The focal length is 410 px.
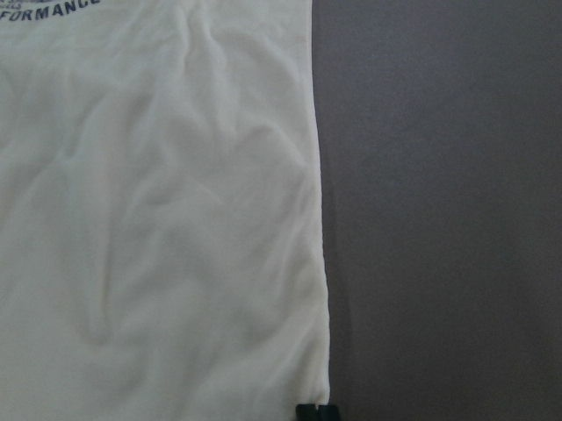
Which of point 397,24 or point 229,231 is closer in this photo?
point 229,231

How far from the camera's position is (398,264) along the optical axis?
177mm

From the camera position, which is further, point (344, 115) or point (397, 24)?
point (397, 24)

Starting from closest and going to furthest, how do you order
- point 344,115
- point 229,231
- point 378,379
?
point 378,379, point 229,231, point 344,115

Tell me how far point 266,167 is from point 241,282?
0.055 meters

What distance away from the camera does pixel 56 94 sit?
208 mm

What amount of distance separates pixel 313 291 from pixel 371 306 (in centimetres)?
2.5

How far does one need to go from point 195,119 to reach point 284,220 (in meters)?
0.069

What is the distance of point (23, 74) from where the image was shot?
0.212 meters

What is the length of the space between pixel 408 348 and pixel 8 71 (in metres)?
0.240

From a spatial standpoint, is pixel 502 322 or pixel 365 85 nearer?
pixel 502 322

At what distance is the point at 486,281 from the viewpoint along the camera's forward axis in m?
0.173

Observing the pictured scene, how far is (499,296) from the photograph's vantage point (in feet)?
0.561

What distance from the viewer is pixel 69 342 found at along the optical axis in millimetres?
165

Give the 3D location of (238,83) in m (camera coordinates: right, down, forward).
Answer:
(-0.023, -0.065, 0.210)

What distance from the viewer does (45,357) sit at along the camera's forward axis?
0.537ft

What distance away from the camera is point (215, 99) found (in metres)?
0.205

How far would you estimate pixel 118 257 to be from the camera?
178 mm

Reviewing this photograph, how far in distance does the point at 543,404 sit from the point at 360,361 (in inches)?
2.81

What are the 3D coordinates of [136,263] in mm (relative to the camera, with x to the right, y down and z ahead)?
(-63, 24, 176)

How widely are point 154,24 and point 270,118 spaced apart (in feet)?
0.289

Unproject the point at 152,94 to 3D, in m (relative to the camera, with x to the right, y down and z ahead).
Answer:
(-0.066, -0.059, 0.206)

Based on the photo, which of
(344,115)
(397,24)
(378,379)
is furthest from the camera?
(397,24)
